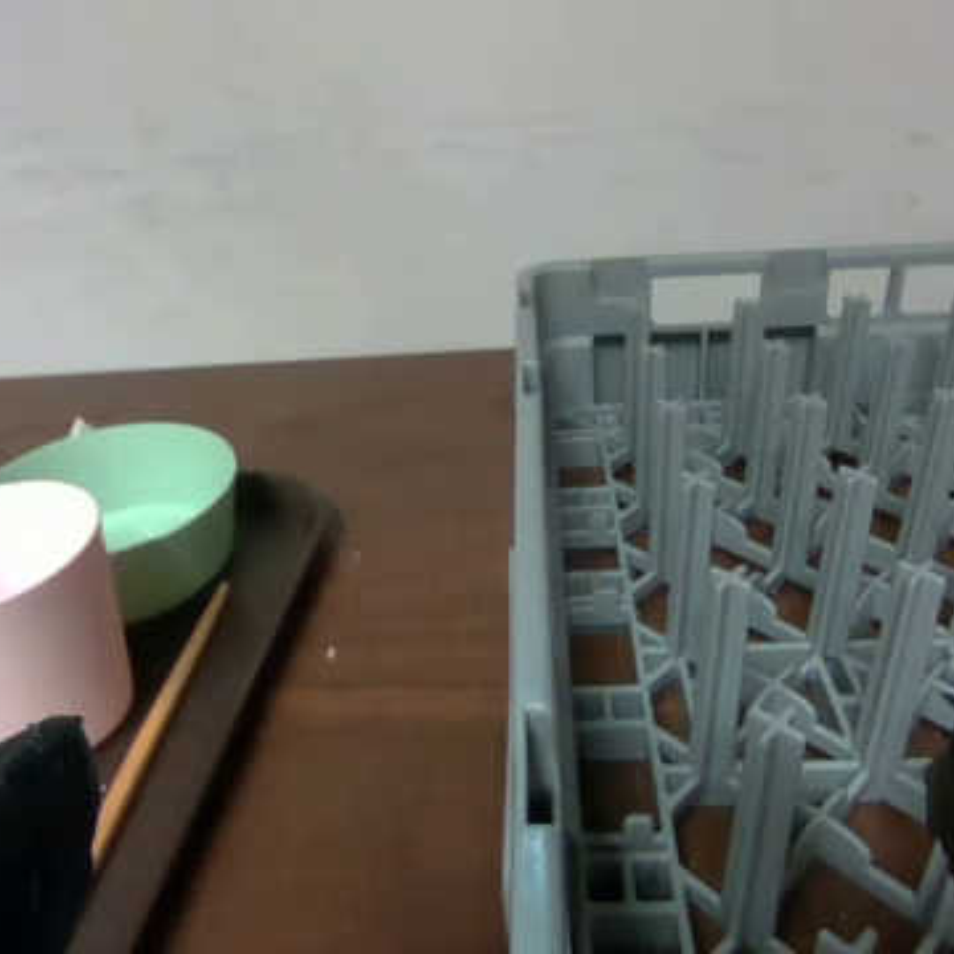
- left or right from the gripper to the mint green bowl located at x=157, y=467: Left
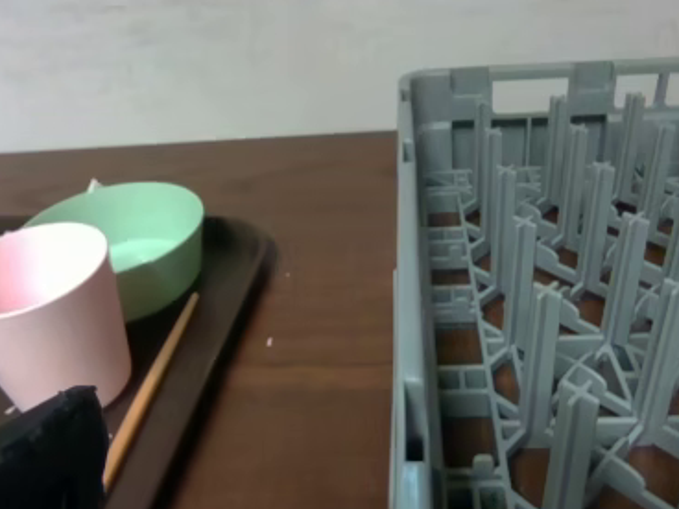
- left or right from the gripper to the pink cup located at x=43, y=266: Left
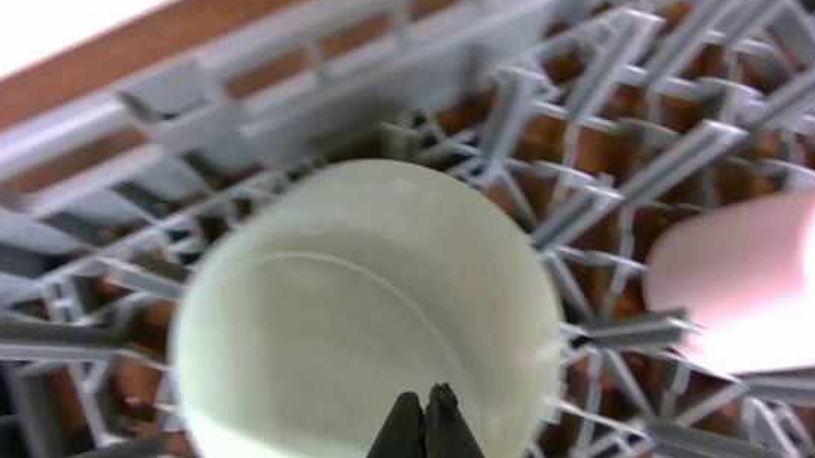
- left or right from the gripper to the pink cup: Right
